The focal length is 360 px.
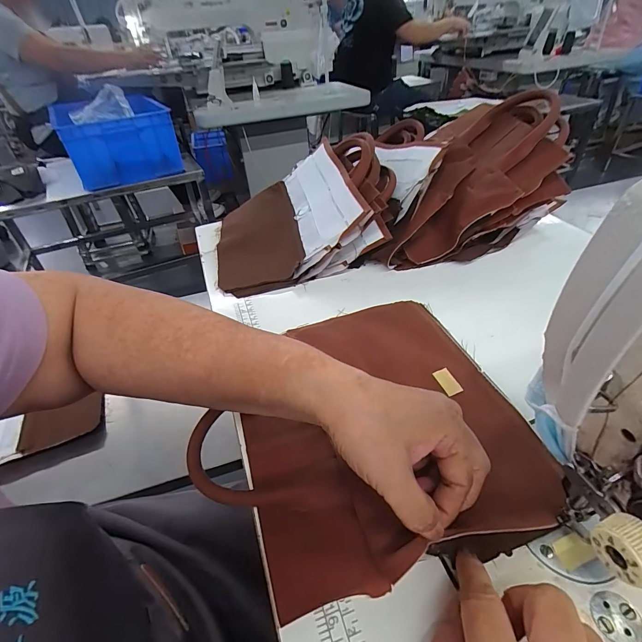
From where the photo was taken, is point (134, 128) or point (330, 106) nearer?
point (134, 128)

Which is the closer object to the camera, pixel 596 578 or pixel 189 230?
pixel 596 578

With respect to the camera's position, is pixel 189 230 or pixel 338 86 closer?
pixel 338 86

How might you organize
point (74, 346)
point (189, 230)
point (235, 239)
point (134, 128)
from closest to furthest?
point (74, 346)
point (235, 239)
point (134, 128)
point (189, 230)

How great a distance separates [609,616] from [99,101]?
5.314ft

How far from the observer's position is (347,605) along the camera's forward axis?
212mm

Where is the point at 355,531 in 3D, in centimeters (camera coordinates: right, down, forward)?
(2.2, 13.8, 23.6)

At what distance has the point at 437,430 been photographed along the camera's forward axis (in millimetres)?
219

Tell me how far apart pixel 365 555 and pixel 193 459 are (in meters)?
0.144

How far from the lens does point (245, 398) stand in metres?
0.248

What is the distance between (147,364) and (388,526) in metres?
0.198

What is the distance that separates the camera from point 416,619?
0.674ft

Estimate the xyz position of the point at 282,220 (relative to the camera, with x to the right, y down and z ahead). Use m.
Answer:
(-0.058, -0.152, 0.545)

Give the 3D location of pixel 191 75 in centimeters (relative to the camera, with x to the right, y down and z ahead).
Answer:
(-57.8, -109.4, 160.7)

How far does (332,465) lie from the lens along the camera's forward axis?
0.895ft

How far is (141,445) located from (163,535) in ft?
0.958

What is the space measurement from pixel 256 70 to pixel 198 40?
0.263 metres

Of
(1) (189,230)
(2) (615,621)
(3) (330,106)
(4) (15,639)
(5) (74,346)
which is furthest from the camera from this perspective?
(1) (189,230)

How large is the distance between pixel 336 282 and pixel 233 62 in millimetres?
1683

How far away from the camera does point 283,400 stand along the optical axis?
0.765 ft

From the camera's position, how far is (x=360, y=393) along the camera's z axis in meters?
0.217

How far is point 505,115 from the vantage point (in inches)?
20.77

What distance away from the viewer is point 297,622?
208mm
